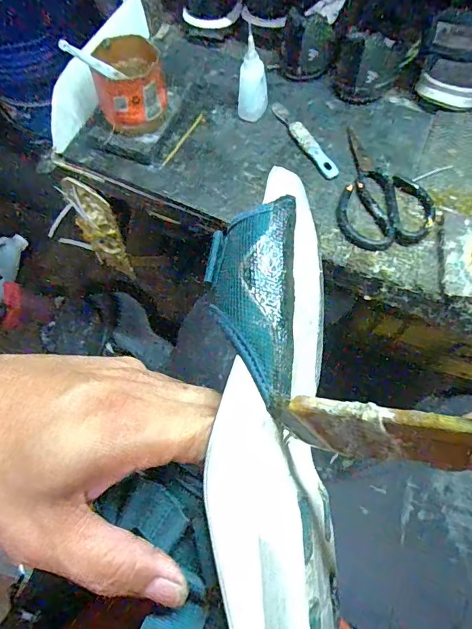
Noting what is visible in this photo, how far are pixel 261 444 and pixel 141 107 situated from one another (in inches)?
17.89

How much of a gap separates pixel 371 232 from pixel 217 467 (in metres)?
0.378

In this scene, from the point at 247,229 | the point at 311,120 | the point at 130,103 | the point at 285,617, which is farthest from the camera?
the point at 311,120

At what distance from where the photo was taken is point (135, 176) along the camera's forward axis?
0.523 meters

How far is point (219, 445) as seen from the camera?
0.563 ft

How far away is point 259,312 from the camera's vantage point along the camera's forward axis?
18.0 cm

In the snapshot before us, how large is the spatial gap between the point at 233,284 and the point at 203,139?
0.415m

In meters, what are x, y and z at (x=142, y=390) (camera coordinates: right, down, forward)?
(-0.038, 0.031, 0.177)

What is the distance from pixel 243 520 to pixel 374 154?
47.6 centimetres

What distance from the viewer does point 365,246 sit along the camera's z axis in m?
0.470

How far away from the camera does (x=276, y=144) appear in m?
0.536

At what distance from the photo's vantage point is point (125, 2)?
0.560m

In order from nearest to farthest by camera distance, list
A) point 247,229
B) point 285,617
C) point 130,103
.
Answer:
point 285,617, point 247,229, point 130,103

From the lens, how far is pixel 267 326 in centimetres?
17.9

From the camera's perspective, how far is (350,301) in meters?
0.477

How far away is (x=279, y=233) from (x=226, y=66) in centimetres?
50.1

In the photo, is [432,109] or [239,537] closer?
[239,537]

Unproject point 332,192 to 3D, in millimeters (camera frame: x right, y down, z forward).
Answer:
(113, -144, 504)

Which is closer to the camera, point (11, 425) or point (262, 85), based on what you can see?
point (11, 425)

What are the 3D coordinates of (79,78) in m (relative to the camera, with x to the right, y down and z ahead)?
(-0.190, -0.287, 0.522)

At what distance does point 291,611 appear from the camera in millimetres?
153

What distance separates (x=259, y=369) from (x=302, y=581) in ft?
0.262

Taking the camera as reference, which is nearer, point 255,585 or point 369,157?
point 255,585
